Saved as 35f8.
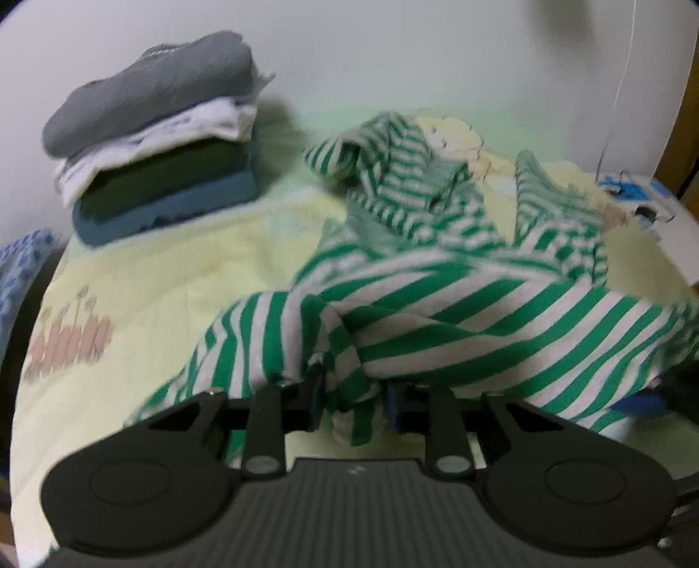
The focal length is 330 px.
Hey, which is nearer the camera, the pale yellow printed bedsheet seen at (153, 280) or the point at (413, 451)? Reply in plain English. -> The point at (413, 451) is in front.
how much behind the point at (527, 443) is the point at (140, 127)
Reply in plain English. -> About 14.9cm.
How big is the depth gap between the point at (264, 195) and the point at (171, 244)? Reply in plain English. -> 4.9cm more distance.
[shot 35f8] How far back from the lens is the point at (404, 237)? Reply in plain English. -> That's 25.6cm.
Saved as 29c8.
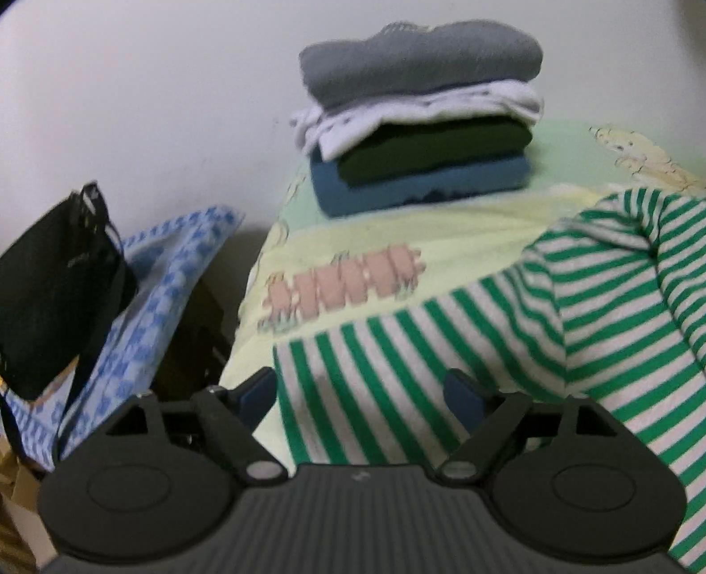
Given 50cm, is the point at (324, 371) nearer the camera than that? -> yes
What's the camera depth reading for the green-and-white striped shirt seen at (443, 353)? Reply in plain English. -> Maybe 18.5cm.
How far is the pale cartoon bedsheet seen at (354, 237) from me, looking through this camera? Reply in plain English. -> 31.1cm, roughly.
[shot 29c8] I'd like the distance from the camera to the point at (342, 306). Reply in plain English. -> It's about 24.5cm away.
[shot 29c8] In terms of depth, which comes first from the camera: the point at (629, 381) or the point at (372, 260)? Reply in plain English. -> The point at (629, 381), it seems.
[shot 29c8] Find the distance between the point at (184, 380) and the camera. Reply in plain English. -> It's about 45.7cm away.
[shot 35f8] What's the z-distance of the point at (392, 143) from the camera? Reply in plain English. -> Estimated at 28.6cm.
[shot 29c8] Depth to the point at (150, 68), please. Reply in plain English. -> Roughly 37.7cm from the viewpoint.
